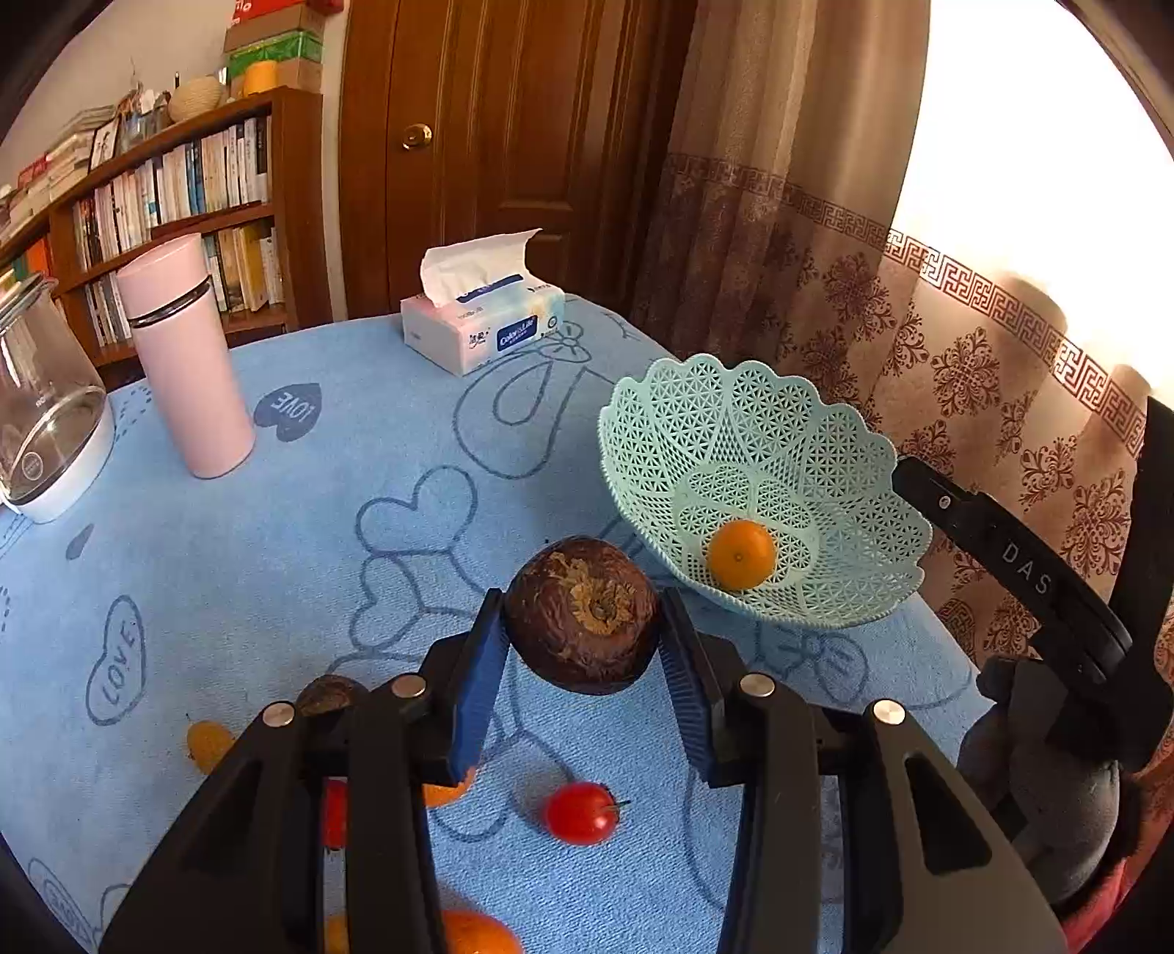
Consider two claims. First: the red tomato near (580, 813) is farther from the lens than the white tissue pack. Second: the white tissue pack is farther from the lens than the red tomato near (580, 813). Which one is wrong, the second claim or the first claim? the first claim
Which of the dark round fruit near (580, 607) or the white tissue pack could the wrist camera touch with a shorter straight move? the dark round fruit
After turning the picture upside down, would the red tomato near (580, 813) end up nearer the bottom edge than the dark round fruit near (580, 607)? no
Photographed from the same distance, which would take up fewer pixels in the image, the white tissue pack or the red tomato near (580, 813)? the red tomato
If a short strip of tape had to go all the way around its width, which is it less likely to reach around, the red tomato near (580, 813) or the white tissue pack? the white tissue pack
